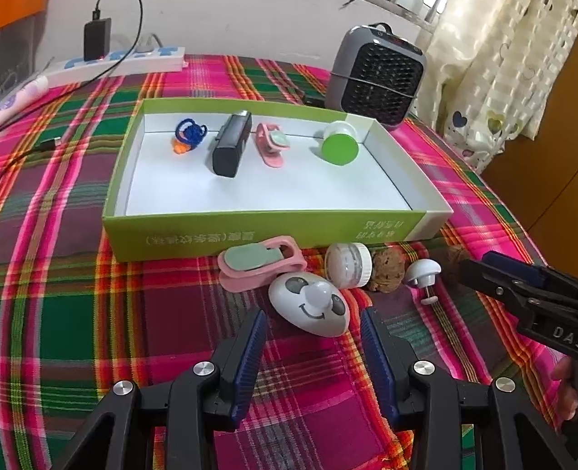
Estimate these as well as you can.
1. Length of the straight line joining pixel 193,148 and pixel 476,76? Measure in mm. Format: JSON
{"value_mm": 754}
2. How much extra distance from the camera does pixel 435,55 have compared with pixel 317,232? Measure in mm. Format: JSON
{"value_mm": 380}
3. How far is pixel 193,148 from me, looking through this camera? Measure in mm. Format: JSON
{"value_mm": 217}
4. Distance to pixel 524,72 exceeds distance to pixel 222,199 by how much? Measure in mm. Format: JSON
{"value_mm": 310}
5. Which of pixel 476,76 and pixel 167,277 is at the greater distance from the camera? Format: JSON
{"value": "pixel 476,76"}
